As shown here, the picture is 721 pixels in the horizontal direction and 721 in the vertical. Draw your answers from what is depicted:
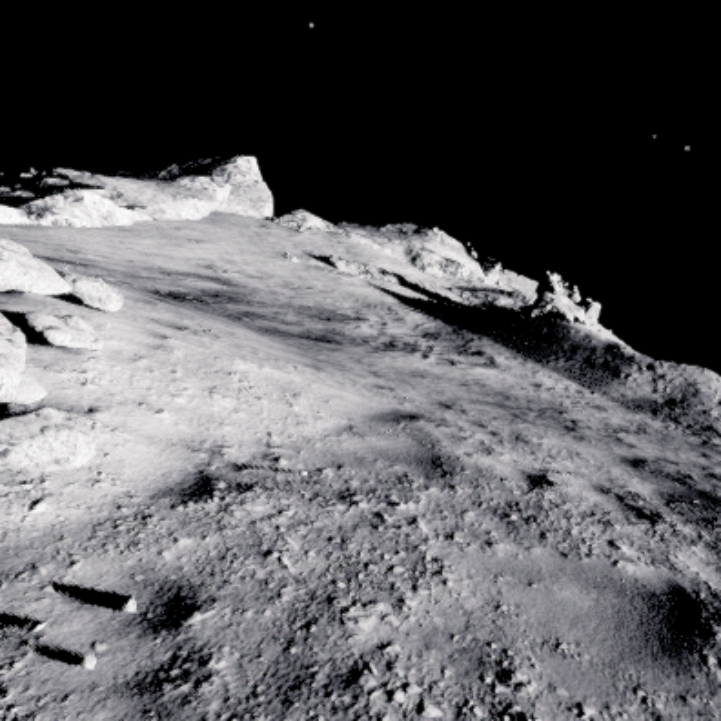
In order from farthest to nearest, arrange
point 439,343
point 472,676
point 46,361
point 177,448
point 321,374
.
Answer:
1. point 439,343
2. point 321,374
3. point 46,361
4. point 177,448
5. point 472,676

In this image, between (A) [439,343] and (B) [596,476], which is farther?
(A) [439,343]

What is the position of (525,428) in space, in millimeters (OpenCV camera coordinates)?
(2651, 1095, 8997)

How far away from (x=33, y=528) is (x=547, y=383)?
2048 centimetres

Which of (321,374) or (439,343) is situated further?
(439,343)

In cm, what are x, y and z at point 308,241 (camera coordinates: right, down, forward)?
(-375, -921, 4663)

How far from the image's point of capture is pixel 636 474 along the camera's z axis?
748 centimetres

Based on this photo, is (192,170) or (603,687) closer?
(603,687)

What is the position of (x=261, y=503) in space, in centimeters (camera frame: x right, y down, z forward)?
(-61, 92, 382)

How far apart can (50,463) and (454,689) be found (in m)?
2.46

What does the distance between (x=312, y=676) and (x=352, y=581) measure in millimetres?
766

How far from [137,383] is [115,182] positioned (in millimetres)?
39500

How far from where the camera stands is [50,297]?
631 centimetres

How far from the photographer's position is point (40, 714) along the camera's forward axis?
196cm

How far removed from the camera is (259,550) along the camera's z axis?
3.21 m

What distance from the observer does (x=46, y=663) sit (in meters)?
2.18

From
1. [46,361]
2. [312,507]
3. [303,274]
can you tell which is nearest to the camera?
[312,507]

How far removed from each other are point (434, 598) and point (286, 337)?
12.2 metres

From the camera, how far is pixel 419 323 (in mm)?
32074

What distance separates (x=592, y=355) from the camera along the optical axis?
27.5 metres

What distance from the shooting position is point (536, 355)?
90.1 feet

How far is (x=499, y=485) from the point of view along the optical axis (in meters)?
5.04

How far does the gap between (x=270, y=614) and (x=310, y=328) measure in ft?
61.0
